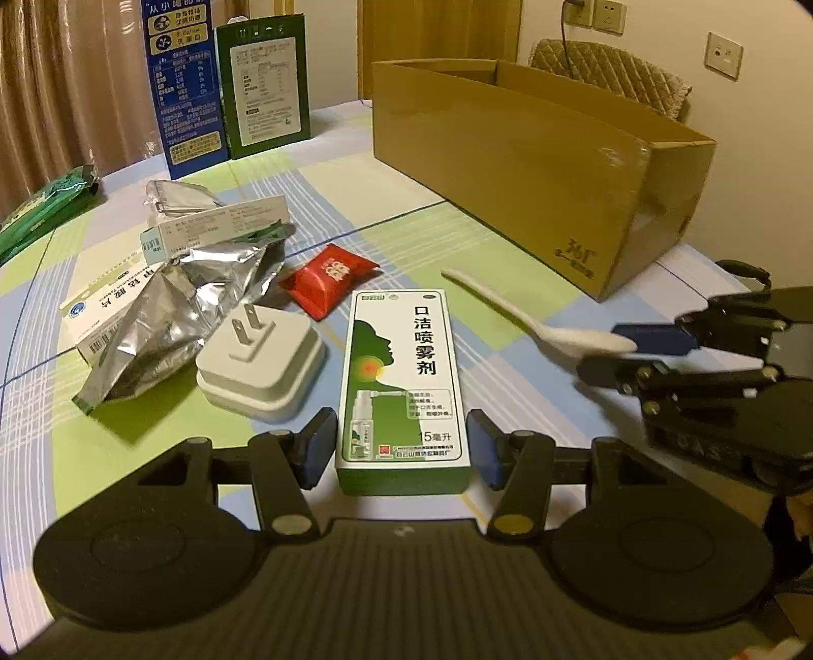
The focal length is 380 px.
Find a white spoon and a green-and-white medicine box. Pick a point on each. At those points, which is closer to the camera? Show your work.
White spoon: pixel (574, 342), depth ≈ 19.6 cm
Green-and-white medicine box: pixel (402, 422), depth ≈ 15.2 cm
Depths: 15.2 < 19.6
Closer: green-and-white medicine box
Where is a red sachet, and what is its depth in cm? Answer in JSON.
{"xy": [320, 285], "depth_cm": 25.0}
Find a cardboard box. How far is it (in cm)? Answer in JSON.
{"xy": [594, 182], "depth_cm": 22.0}
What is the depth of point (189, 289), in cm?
22.1
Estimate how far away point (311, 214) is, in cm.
34.7
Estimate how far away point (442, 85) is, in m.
0.291
